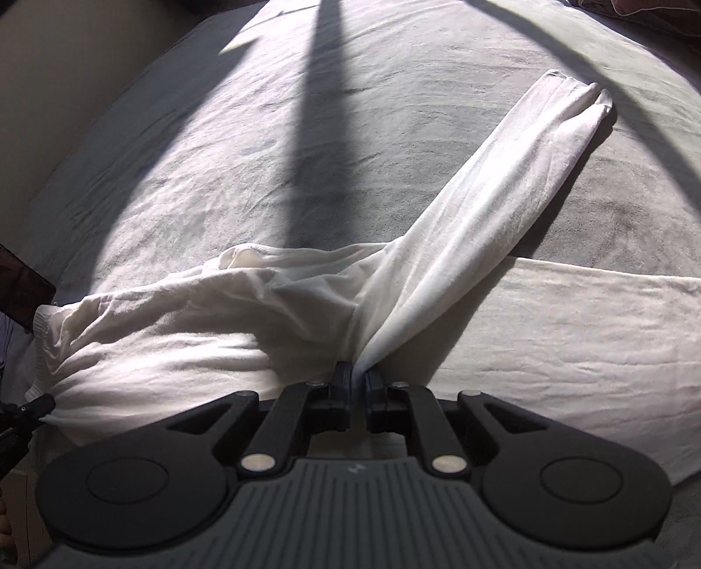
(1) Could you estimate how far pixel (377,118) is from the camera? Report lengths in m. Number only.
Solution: 0.272
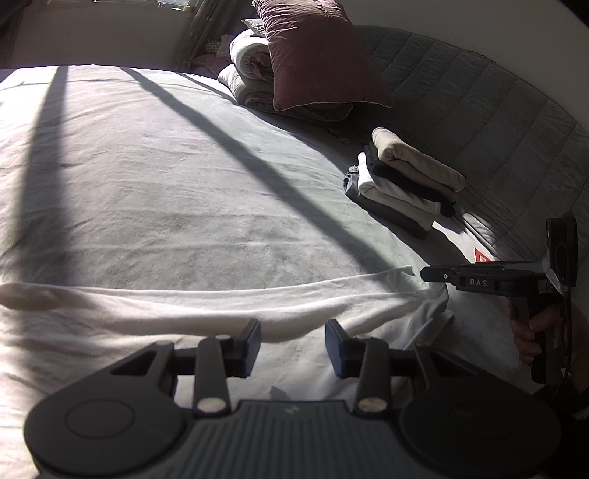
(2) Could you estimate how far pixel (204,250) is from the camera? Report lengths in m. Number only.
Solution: 0.244
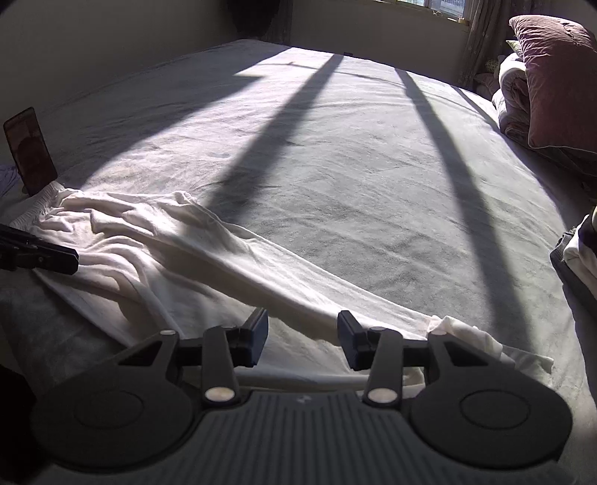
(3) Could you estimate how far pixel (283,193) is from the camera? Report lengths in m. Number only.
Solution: 0.346
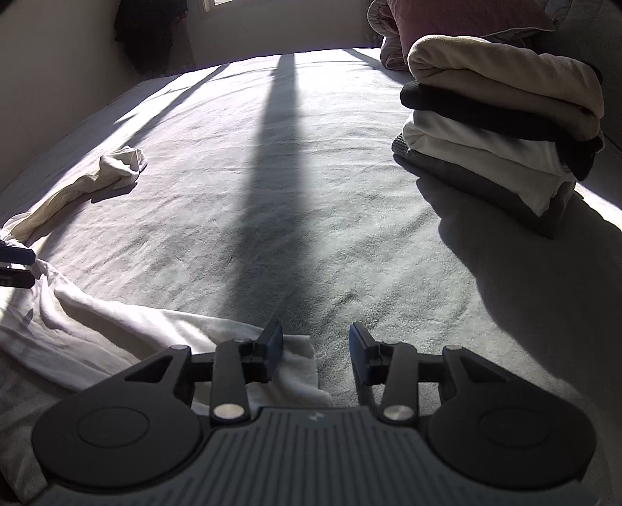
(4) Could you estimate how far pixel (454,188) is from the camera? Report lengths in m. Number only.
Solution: 0.264
